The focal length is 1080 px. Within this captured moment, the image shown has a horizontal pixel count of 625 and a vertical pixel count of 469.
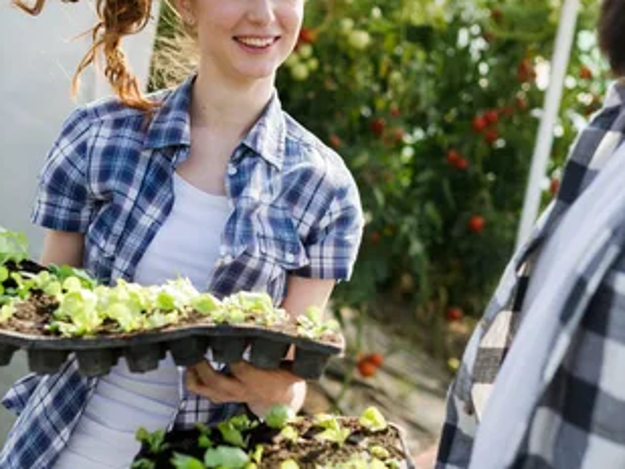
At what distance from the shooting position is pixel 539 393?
116 cm

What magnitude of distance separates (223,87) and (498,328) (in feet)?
2.57

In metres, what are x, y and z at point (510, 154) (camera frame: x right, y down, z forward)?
(0.94, -0.38, 5.08)

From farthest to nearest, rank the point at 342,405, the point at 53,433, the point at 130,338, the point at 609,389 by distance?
the point at 342,405 → the point at 53,433 → the point at 130,338 → the point at 609,389

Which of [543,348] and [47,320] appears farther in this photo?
[47,320]

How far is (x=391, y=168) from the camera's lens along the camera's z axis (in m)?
4.48

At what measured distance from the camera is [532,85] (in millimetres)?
5031

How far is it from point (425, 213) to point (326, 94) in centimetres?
71

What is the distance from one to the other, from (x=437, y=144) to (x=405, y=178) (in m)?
0.29

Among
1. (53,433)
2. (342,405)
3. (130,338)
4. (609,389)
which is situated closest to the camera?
(609,389)

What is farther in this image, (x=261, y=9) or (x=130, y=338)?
(x=261, y=9)

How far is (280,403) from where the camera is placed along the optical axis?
172 cm

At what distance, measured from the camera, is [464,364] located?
4.86 feet

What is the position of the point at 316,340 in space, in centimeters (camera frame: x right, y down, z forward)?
(1, 15, 154)

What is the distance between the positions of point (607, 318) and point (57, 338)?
0.77m

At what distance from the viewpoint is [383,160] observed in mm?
4443

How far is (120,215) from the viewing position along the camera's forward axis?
6.27ft

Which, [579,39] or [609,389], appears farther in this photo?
[579,39]

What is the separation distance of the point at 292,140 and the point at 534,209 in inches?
90.3

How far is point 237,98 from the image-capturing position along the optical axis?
1967 mm

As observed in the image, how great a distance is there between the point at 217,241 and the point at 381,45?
2979 millimetres

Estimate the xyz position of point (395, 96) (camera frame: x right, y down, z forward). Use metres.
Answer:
(0.36, -0.61, 4.74)

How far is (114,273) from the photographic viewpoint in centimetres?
188
